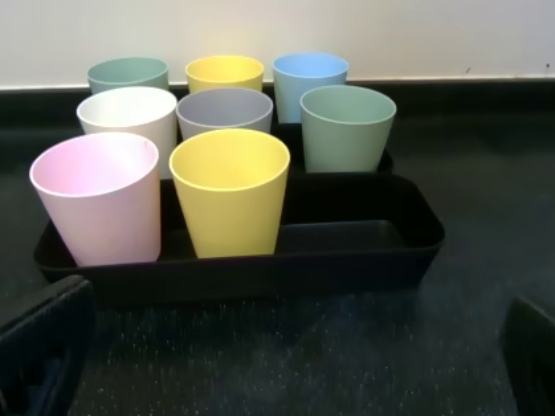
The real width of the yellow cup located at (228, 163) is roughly 61 mm.
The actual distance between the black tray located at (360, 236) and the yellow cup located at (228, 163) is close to 122 mm.
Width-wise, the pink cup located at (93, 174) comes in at 65 mm.
